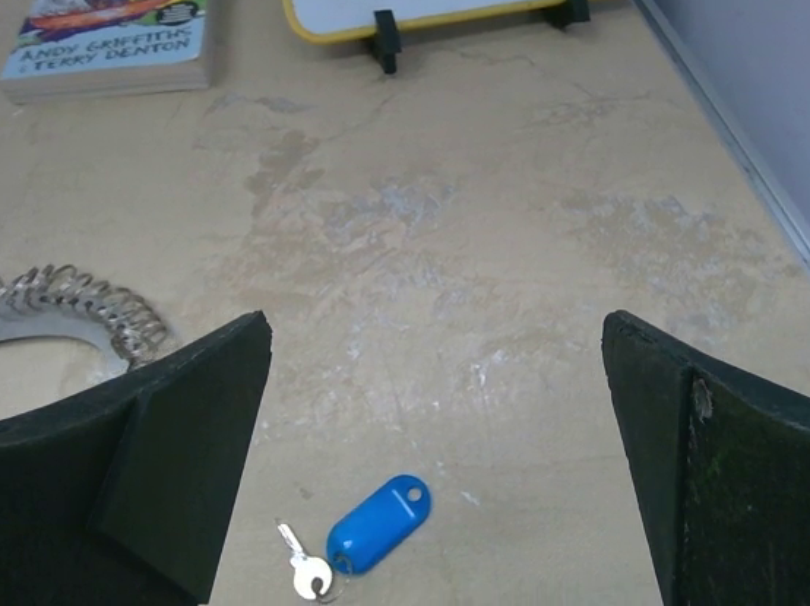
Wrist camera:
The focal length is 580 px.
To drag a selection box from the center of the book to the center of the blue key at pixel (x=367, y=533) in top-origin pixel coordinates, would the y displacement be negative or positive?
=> positive
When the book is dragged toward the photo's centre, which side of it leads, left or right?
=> right
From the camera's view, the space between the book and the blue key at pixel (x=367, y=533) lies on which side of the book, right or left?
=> right
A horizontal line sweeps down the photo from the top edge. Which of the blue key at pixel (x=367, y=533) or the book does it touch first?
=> the book
